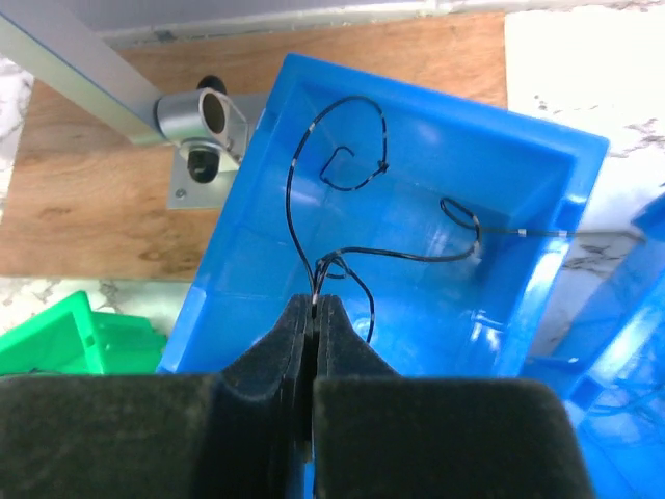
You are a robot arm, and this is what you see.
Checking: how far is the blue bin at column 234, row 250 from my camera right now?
20.0 centimetres

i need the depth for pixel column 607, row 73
30.0 centimetres

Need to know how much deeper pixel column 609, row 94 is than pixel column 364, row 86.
10.9 centimetres

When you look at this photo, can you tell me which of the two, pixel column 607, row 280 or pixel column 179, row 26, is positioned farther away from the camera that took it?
Pixel column 179, row 26

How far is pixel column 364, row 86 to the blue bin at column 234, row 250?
9.9 centimetres

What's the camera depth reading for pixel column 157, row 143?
29.0 centimetres

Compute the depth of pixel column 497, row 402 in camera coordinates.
3.3 centimetres

